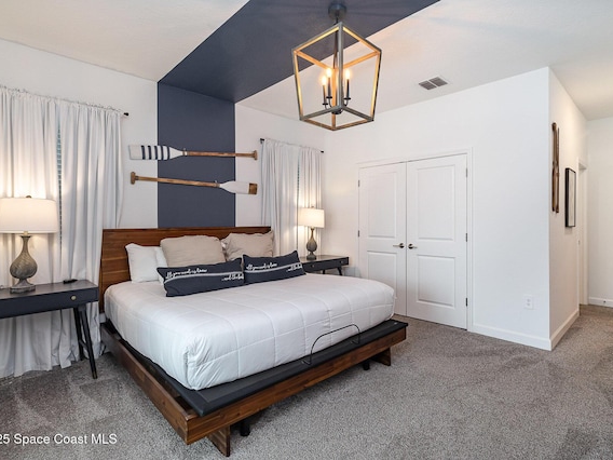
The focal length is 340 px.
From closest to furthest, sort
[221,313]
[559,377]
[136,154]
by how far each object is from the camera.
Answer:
[221,313] → [559,377] → [136,154]

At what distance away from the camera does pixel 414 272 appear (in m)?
4.14

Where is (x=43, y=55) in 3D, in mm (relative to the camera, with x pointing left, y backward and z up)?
(2197, -2901, 1461)

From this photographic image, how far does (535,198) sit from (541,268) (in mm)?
664

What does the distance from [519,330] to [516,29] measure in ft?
8.70

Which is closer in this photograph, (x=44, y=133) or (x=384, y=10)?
(x=384, y=10)

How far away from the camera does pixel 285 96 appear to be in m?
3.92

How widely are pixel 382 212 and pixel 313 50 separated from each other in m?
2.34

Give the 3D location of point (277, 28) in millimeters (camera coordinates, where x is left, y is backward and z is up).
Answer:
(205, -2471, 1463)

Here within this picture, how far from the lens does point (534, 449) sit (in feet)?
5.72

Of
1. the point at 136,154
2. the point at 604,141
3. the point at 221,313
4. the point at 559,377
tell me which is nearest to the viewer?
the point at 221,313

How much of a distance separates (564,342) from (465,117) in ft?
8.17

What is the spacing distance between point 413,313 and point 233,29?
354 cm

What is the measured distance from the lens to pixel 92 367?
2.61 metres

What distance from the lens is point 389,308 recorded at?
282cm

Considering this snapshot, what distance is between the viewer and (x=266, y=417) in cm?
207

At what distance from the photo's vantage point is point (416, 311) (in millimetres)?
4141

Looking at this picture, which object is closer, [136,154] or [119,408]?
[119,408]

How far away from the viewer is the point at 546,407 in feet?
7.00

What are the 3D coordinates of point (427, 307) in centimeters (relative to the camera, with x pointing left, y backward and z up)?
(-146, -402, -92)

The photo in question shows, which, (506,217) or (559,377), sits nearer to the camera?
(559,377)

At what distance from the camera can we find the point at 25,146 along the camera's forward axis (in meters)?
2.79

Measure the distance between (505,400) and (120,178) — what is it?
3624 millimetres
